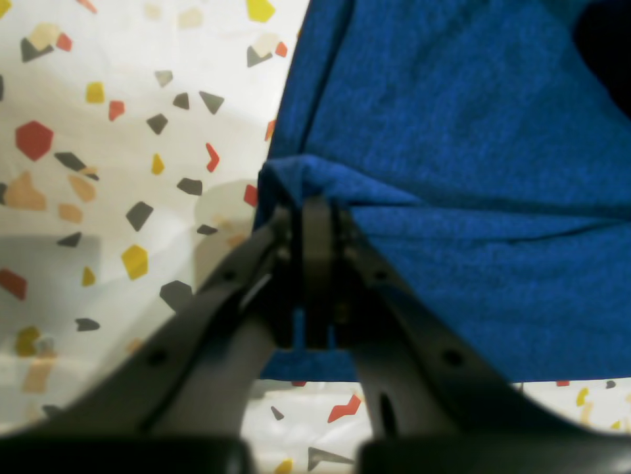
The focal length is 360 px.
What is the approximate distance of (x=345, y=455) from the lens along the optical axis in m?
0.182

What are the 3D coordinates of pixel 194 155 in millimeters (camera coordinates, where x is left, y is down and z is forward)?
(52, -35, 153)

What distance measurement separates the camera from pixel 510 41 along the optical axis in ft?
0.569

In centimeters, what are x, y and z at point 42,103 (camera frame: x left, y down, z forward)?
(10.7, -5.2, 13.7)

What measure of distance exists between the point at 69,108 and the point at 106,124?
0.046ft

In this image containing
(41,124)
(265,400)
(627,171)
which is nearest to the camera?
(41,124)

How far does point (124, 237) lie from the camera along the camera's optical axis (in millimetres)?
152

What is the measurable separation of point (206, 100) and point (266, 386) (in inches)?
5.31

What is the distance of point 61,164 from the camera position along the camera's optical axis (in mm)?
142

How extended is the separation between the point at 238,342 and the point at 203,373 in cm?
1.6

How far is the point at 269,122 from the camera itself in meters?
0.157

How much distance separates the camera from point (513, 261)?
0.627 ft

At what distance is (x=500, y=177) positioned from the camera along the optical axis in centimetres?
18.6

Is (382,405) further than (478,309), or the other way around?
(478,309)

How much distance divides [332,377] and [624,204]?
19.0 centimetres

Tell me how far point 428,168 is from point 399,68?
4.8 cm

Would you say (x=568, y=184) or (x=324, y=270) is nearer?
(x=324, y=270)

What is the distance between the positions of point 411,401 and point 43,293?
0.156 meters

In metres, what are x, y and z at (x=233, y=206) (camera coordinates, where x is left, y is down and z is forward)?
(0.037, -0.014, 0.160)

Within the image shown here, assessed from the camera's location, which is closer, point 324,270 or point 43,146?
point 324,270

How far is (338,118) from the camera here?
0.534 ft

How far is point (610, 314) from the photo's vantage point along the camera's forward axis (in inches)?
8.27

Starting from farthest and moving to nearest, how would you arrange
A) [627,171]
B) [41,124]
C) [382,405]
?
[627,171] → [41,124] → [382,405]
